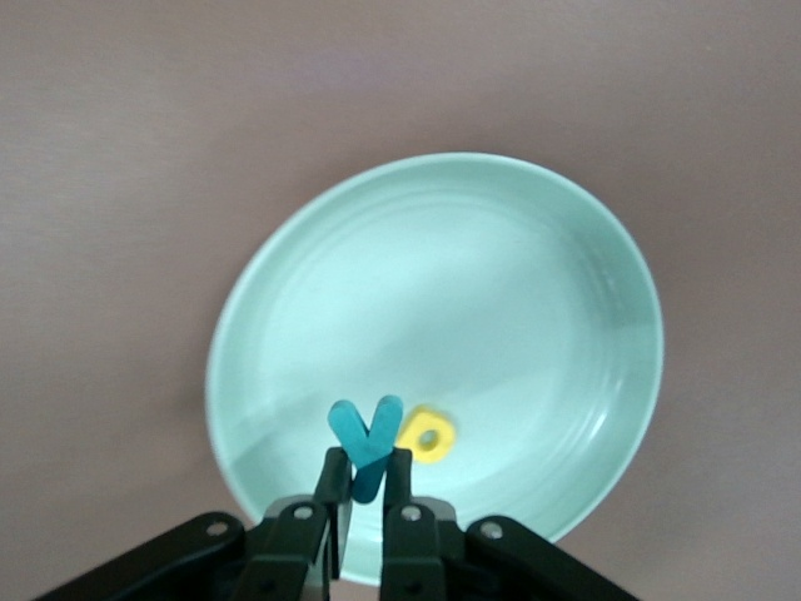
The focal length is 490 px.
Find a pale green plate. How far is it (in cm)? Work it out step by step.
Position in the image: (466, 284)
Edges: (218, 327), (661, 355)
Size in the image = √((661 - 218)² + (355 - 327)²) = 444 px
Physical size ≈ 19.1 cm
Depth = focal length × physical size / size in the image = 490 × 19.1 / 444 = 21.1 cm
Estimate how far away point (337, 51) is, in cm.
18.7
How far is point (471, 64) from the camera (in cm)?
19.7
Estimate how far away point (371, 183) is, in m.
0.18
